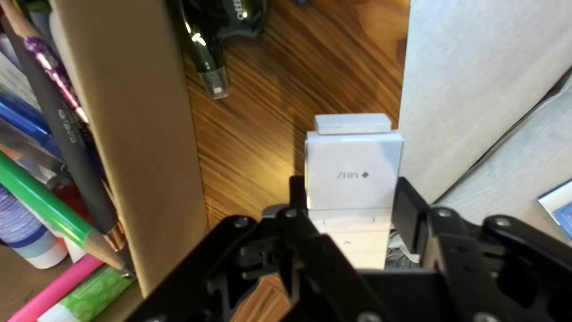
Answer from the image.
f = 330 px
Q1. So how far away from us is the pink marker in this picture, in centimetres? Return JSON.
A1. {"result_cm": 16.3}

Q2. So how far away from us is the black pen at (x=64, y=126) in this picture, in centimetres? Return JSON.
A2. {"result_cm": 14.1}

